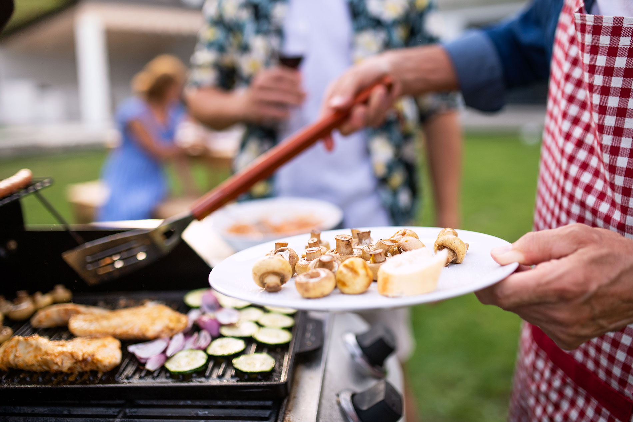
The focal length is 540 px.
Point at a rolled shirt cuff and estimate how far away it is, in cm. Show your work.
Location: (478, 70)
Edge pixels: (465, 33), (492, 111)
Size in pixels = sqrt((492 - 465)^2 + (111 - 33)^2) = 83 px
Real size ≈ 12.2 cm
Depth = focal length * real size / size in pixels = 540 * 12.2 / 83 = 79.4 cm
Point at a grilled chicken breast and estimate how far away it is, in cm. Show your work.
Location: (130, 323)
Edge pixels: (68, 326), (186, 321)
Size in pixels = sqrt((186 - 68)^2 + (326 - 321)^2) = 118 px
Real size ≈ 13.5 cm
Depth = focal length * real size / size in pixels = 540 * 13.5 / 118 = 61.8 cm
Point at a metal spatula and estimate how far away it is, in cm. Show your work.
Location: (171, 229)
Edge pixels: (82, 277), (388, 85)
Size in pixels = sqrt((388 - 82)^2 + (277 - 85)^2) = 361 px
Real size ≈ 44.2 cm
Depth = focal length * real size / size in pixels = 540 * 44.2 / 361 = 66.1 cm
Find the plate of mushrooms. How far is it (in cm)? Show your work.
Location: (360, 267)
Edge pixels: (209, 277), (518, 265)
Size in pixels = sqrt((518 - 209)^2 + (277 - 265)^2) = 309 px
Real size ≈ 26.1 cm
Depth = focal length * real size / size in pixels = 540 * 26.1 / 309 = 45.6 cm
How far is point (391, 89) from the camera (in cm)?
82.0
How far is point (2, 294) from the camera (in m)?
0.68
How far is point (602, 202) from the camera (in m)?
0.55
